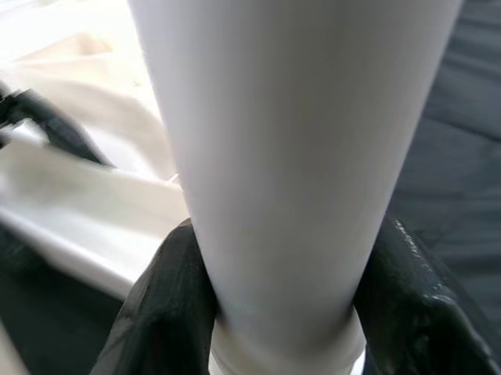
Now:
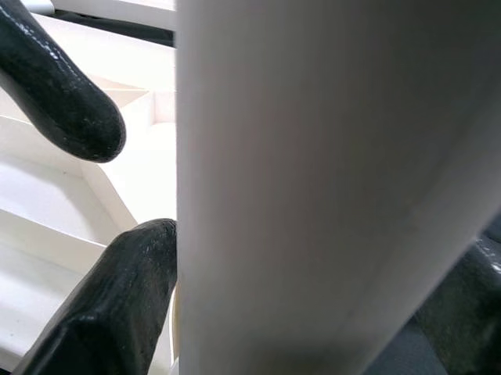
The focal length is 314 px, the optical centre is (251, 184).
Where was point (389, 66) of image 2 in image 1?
out of view
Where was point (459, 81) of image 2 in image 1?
out of view
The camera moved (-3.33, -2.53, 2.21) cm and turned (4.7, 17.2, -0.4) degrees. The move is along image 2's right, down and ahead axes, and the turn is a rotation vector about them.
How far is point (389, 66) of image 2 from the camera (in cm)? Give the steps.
Match in image 1: out of view, so can't triangulate
Estimated depth ≈ 4.5 cm
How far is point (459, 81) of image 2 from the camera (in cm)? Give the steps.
Match in image 1: out of view, so can't triangulate
Estimated depth ≈ 4.6 cm
